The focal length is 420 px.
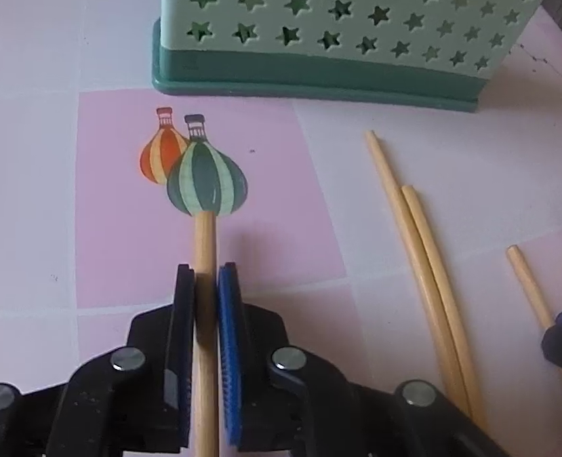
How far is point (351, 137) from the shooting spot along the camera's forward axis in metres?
0.185

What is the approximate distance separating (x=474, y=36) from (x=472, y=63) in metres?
0.017

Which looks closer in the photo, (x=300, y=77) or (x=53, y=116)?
(x=53, y=116)

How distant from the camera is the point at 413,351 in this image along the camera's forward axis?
0.481 feet

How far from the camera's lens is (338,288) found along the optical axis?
5.92 inches

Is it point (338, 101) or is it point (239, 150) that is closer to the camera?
point (239, 150)

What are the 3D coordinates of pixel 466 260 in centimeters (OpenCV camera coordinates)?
(8.2, 1.5, 17.2)

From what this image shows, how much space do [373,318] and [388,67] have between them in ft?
0.374

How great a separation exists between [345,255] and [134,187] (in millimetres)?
83

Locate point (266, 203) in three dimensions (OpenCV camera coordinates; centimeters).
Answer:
(-0.5, -0.9, 15.8)

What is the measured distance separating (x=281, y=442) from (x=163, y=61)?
0.149 metres

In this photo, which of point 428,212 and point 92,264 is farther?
point 428,212

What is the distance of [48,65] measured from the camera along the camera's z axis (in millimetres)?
160

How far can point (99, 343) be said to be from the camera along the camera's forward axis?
0.119 m

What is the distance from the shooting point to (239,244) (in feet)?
0.485

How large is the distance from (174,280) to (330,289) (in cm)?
5.5

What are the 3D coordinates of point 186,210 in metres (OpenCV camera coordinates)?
(-0.034, -0.006, 0.148)

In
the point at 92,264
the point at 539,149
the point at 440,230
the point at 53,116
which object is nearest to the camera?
the point at 92,264

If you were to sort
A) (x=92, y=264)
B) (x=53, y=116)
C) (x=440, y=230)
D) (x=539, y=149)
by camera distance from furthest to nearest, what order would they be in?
(x=539, y=149)
(x=440, y=230)
(x=53, y=116)
(x=92, y=264)

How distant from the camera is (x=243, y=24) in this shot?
0.493 ft

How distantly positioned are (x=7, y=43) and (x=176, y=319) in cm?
17.2

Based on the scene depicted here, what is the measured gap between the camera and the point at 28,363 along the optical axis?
0.109 metres

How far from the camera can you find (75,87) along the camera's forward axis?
159 millimetres
